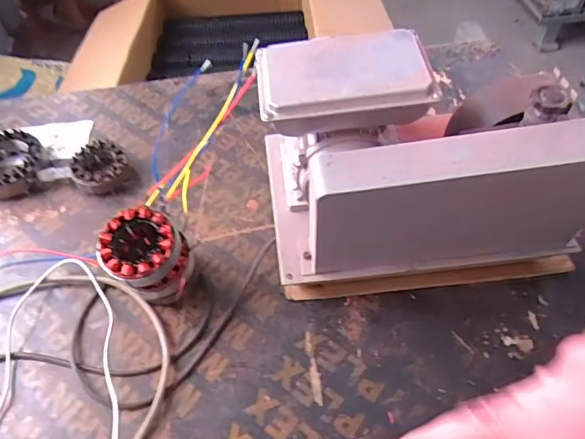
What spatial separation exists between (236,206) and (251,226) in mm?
43

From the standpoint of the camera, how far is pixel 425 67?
0.473m

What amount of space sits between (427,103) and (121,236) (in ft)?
1.200

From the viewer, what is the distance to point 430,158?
1.463 ft

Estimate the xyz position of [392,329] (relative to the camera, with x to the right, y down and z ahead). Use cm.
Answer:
(11.8, 13.1, 56.0)

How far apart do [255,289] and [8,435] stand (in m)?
0.320

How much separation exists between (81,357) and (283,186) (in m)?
0.330

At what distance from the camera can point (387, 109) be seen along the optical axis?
477mm

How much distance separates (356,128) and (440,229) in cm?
15.7

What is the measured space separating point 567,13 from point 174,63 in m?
1.326

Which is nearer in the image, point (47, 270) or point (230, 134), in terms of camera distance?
point (47, 270)

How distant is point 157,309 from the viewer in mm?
574

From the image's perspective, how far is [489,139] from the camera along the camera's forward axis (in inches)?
18.03

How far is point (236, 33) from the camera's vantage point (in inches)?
51.83

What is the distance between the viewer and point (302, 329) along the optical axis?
55.9 cm

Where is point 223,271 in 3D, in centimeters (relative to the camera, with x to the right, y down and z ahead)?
(-9.2, 6.9, 60.9)

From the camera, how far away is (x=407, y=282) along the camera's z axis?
0.586 metres

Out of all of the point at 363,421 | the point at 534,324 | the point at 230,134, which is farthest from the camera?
the point at 230,134

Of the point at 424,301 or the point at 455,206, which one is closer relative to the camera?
the point at 455,206

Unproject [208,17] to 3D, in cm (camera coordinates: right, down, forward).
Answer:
(-25.4, -60.6, 136.0)

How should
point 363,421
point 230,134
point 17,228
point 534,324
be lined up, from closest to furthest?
point 363,421 → point 534,324 → point 17,228 → point 230,134

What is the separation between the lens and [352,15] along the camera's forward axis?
148.1 centimetres

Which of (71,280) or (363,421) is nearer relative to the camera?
(363,421)
